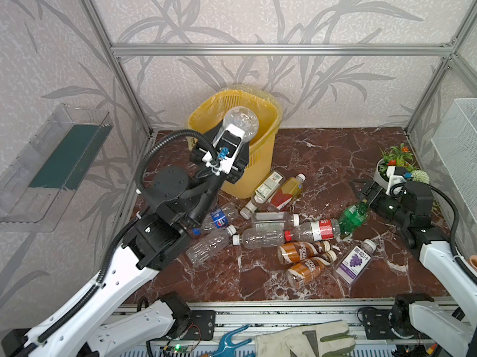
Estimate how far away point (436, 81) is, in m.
1.046
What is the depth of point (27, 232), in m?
0.656
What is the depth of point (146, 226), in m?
0.446
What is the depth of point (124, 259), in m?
0.425
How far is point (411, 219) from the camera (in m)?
0.642
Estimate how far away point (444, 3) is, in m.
0.867
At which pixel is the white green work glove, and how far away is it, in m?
(313, 348), 0.706 m
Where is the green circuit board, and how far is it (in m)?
(182, 351), 0.717 m
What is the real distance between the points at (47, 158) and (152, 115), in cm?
53.5
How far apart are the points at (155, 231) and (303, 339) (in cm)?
53.1
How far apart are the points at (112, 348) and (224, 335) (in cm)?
32.0
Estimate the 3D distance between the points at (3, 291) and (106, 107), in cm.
59.9
